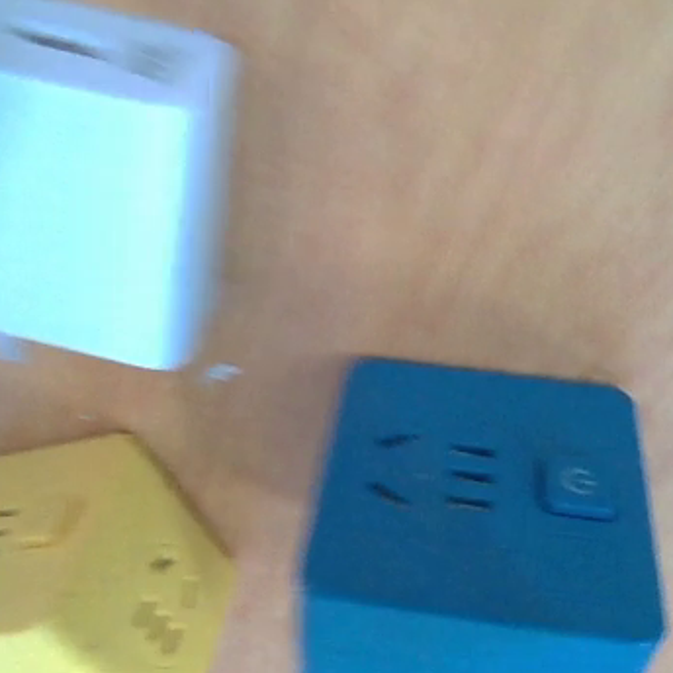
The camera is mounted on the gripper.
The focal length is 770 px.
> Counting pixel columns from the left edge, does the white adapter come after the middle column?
No.
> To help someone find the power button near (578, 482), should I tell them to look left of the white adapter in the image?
No.
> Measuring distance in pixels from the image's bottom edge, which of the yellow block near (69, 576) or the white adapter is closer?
The yellow block.
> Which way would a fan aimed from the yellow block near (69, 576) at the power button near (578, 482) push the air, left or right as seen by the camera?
Right.
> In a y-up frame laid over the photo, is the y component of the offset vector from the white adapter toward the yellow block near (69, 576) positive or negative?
Negative.
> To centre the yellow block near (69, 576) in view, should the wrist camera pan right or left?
Left.
